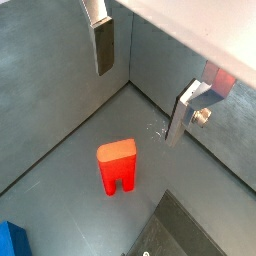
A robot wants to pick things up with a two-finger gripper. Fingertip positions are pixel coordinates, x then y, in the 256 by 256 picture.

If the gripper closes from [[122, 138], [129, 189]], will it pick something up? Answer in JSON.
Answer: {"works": true}

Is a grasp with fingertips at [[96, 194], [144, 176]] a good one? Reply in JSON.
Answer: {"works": false, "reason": "slips"}

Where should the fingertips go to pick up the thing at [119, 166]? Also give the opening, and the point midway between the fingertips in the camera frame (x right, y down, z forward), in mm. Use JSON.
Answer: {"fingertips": [[93, 170], [139, 154]], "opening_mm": 70, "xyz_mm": [-12, 38, 234]}

